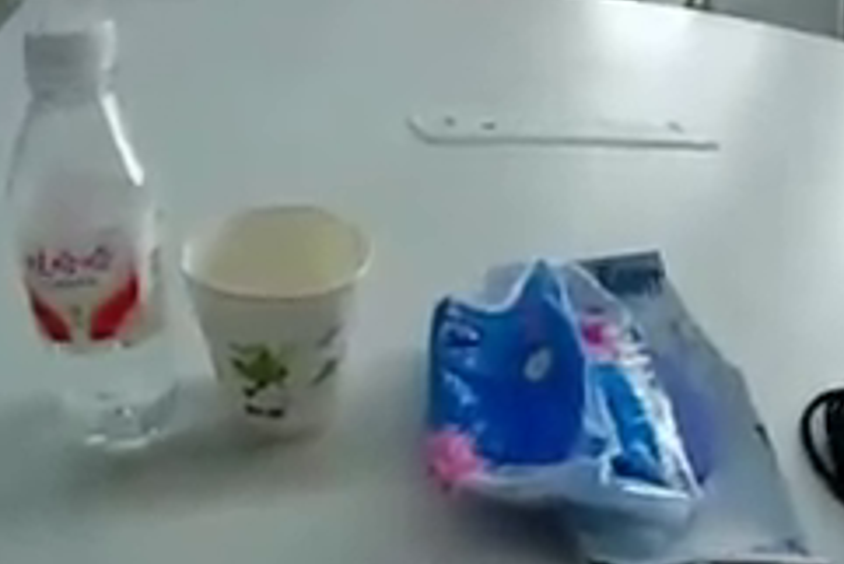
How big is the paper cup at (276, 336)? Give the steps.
Actual size ≈ 9.3 cm
Opposite edges: (276, 208), (276, 432)
Size in pixels = 432 - 208 = 224 px
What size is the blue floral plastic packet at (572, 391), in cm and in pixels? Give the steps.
Actual size ≈ 10.9 cm
Opposite edges: (432, 385), (667, 396)
Size in pixels = √((667 - 432)² + (396 - 385)²) = 235 px
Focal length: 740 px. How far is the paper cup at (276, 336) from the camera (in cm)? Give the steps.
Depth = focal length · actual size / size in pixels = 740 · 9.3 / 224 = 30.7 cm
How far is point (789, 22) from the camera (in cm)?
308.5
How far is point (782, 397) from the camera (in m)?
0.39
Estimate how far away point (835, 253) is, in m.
0.55
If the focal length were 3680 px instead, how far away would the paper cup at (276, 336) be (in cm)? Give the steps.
Depth = focal length · actual size / size in pixels = 3680 · 9.3 / 224 = 152.8 cm
